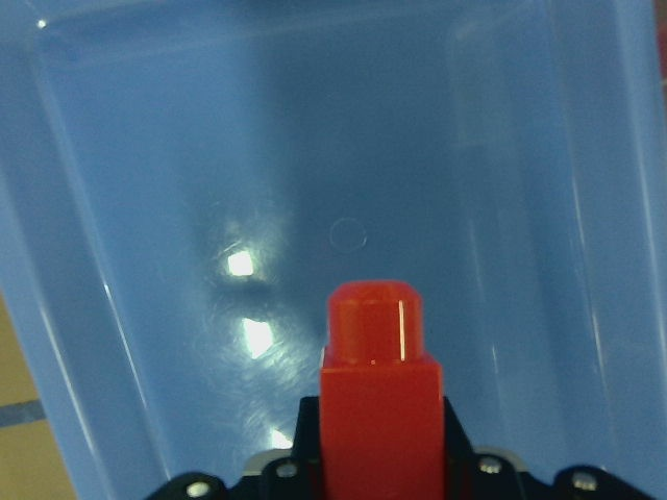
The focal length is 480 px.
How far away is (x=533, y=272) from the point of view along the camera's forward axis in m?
0.221

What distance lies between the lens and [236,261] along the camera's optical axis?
0.211 meters

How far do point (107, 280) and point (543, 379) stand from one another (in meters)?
0.203

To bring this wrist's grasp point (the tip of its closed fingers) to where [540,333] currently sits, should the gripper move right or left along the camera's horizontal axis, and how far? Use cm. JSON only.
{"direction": "right", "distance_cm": 8.3}

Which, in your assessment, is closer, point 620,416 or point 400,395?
point 400,395

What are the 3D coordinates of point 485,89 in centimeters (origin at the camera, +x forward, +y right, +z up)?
(20.9, 6.4, 7.1)

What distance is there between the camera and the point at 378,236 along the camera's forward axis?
0.704ft

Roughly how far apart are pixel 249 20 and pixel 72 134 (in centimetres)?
8.6

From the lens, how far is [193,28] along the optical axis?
19.5 cm

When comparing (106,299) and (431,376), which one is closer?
(431,376)

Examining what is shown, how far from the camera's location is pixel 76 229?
0.652 ft

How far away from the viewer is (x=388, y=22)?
0.202 meters

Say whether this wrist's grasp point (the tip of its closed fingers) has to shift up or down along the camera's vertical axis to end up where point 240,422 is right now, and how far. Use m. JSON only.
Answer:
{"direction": "down", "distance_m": 0.021}

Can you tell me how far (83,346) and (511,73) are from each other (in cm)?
21.1

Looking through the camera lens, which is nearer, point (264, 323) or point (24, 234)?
point (24, 234)

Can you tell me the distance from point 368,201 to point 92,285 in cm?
12.2

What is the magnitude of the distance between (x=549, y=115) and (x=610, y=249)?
0.214 ft

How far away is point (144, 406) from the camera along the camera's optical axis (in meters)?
0.215

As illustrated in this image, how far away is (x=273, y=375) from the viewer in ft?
0.719

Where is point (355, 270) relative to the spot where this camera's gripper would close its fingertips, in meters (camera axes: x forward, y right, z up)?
(0.056, -0.004, 0.049)

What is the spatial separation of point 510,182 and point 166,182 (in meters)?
0.149

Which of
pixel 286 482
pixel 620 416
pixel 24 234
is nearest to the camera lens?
pixel 286 482

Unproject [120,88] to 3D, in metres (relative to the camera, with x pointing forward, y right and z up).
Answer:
(0.196, -0.088, 0.067)

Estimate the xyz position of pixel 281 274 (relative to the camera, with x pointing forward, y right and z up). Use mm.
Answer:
(213, -24, -10)

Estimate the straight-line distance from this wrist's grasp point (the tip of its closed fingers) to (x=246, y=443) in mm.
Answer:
88

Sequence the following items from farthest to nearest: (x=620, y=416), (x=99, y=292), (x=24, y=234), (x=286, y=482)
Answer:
(x=620, y=416) > (x=99, y=292) > (x=24, y=234) > (x=286, y=482)

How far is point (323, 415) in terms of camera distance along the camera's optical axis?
0.123 metres
